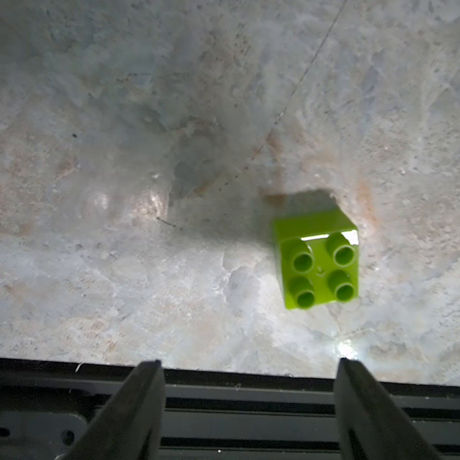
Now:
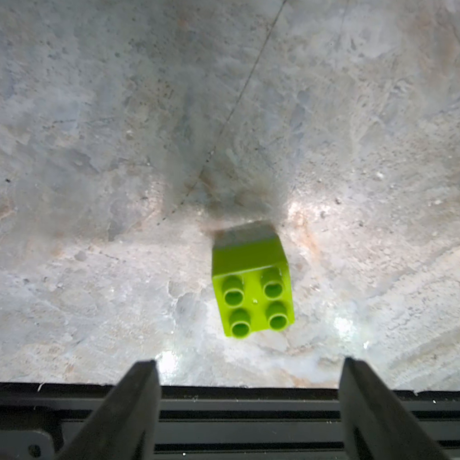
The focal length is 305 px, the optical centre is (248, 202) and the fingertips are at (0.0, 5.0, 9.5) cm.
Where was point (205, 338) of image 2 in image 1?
[254, 318]
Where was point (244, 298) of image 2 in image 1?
[313, 264]
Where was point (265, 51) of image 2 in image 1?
[344, 10]
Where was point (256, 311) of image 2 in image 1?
[319, 283]
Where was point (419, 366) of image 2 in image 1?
out of view
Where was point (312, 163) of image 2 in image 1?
[380, 130]
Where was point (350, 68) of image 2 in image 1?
[425, 30]
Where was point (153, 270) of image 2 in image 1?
[209, 239]
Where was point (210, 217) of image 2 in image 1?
[273, 184]
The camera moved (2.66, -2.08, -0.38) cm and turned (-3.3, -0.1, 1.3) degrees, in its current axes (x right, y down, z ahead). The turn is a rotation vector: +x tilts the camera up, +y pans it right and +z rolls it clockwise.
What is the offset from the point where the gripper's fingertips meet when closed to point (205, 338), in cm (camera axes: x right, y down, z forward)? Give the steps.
Same point in image 1: (254, 318)
Lens distortion: small
Corrected for the turn = (254, 318) rotated by (3.3, 0.1, -1.3) degrees = (257, 298)
Disparity in x = 257 - 205 = 52 px
Pixels from centre = 257 - 248 = 9 px
Depth = (focal length × move right - pixels from centre × move ahead) / disparity = (305 × 2.66 - 9 × (-0.38)) / 52 = (811.3 - (-3.42)) / 52 = 814.72 / 52 = 15.7 cm
Right of the camera ≈ -2.2 cm
Down from the camera ≈ 6.6 cm
Offset = (right, down, depth) - fingertips = (-2.2, 6.6, 15.7) - (0.0, 5.0, 9.5) = (-2.2, 1.6, 6.2) cm
Between the fingers? no
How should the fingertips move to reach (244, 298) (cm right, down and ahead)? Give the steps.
Same point in image 1: (313, 264)
Lens distortion: small
Corrected for the turn = (313, 264) rotated by (3.3, 0.1, -1.3) degrees = (314, 244)
Disparity in x = 314 - 244 = 70 px
Pixels from centre = 314 - 248 = 66 px
Depth = (focal length × move right - pixels from centre × move ahead) / disparity = (305 × 2.66 - 66 × (-0.38)) / 70 = (811.3 - (-25.08)) / 70 = 836.38 / 70 = 11.9 cm
Right of the camera ≈ -0.1 cm
Down from the camera ≈ 3.5 cm
Offset = (right, down, depth) - fingertips = (-0.1, 3.5, 11.9) - (0.0, 5.0, 9.5) = (-0.1, -1.5, 2.4) cm
Between the fingers? no
